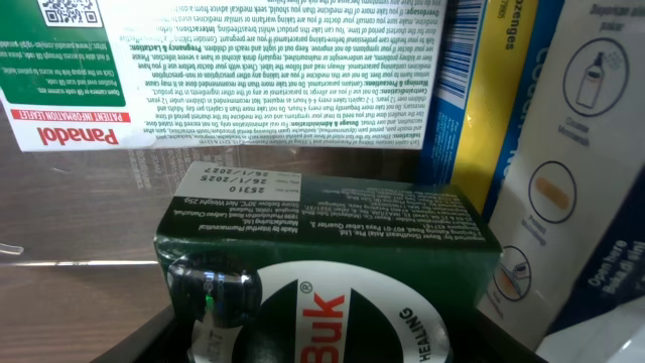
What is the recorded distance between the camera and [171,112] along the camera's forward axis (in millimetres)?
93

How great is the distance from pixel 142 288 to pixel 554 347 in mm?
168

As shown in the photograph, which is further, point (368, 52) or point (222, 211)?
point (368, 52)

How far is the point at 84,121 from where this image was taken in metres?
0.094

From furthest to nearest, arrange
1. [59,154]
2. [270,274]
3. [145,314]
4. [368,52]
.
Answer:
1. [145,314]
2. [59,154]
3. [368,52]
4. [270,274]

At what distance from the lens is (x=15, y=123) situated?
0.307 ft

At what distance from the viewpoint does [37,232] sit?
0.145 metres

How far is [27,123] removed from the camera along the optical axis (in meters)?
0.094

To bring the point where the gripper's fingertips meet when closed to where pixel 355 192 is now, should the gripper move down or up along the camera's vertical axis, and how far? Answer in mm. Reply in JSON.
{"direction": "up", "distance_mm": 31}

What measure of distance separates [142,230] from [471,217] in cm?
13.6

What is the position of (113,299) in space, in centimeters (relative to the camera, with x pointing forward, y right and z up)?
(16.3, -10.6, -5.9)

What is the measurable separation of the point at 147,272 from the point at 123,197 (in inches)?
1.65

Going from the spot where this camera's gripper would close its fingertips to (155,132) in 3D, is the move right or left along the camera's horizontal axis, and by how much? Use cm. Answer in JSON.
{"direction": "left", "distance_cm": 4.8}

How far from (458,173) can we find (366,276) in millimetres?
54

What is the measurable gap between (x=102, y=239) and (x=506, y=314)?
0.535 ft

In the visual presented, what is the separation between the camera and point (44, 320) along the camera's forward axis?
0.168 m

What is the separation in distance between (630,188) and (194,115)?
10.3 cm

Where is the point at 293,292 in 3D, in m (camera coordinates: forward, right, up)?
(0.065, -0.006, -0.022)

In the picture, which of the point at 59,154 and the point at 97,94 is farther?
the point at 59,154

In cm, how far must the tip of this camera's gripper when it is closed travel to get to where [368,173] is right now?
5.6

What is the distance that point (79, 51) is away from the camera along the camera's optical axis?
0.277ft

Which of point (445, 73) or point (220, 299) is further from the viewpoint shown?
point (445, 73)

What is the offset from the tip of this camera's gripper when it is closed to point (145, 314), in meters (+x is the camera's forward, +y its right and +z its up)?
(0.074, -0.092, -0.035)

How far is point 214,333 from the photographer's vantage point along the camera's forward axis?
0.068 metres

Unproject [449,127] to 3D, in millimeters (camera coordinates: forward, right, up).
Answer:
(98, 38, 16)

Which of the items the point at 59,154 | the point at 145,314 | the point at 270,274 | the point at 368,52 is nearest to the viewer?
the point at 270,274

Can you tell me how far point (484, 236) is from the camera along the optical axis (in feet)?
0.220
